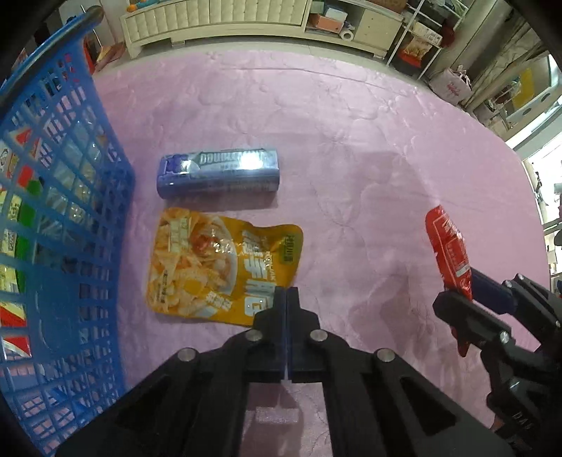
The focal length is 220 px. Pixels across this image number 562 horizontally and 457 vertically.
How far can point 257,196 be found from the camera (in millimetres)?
126

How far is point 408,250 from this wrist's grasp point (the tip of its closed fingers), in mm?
89

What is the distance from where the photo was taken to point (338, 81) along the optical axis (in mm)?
174

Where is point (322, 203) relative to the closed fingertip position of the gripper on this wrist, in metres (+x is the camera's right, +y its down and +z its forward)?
(0.024, -0.055, 0.000)

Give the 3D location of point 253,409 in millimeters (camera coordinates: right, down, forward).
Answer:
(-18, 98, 91)

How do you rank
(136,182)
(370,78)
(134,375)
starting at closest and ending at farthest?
(134,375) → (136,182) → (370,78)

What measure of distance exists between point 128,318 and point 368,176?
0.18 metres

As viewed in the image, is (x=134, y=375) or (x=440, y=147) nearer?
(x=134, y=375)

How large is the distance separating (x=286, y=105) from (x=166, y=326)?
177 mm

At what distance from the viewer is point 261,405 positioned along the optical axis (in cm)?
9.3

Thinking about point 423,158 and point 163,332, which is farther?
point 423,158

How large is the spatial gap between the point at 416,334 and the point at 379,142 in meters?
0.15

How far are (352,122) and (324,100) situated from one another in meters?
0.03

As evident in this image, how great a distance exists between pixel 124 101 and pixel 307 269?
9.08 inches

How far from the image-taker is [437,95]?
0.92 meters

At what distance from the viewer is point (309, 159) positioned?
139mm

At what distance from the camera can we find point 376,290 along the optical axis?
0.394 feet

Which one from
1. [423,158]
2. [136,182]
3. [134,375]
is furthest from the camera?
[423,158]

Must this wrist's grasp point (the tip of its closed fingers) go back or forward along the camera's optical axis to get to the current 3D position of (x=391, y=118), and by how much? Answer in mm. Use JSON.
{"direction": "forward", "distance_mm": 38}

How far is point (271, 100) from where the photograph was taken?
0.498 ft

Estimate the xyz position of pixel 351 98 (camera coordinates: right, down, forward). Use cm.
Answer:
(6.3, -13.1, 16.8)

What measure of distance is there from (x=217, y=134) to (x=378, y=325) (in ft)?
0.55

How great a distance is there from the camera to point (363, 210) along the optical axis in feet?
0.44

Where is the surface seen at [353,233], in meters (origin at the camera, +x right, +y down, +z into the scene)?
(0.043, -0.002, 0.128)

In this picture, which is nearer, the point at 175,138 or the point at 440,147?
the point at 175,138

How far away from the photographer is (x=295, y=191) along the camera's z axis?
13.1 cm

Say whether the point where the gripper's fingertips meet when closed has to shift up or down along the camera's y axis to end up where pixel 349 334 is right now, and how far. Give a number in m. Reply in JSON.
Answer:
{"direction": "down", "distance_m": 0.022}
